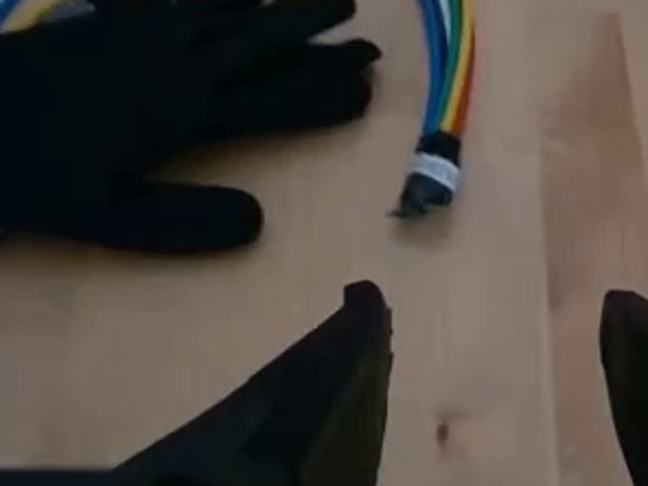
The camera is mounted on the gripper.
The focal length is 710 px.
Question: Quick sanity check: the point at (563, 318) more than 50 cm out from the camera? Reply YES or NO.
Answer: NO

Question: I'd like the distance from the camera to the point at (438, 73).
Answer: 30.3 cm

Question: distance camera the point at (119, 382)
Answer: 26.0 cm

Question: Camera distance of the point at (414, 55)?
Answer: 31.8 cm

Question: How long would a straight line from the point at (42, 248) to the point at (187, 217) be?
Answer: 5.8 cm

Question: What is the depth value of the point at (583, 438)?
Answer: 23.3 cm

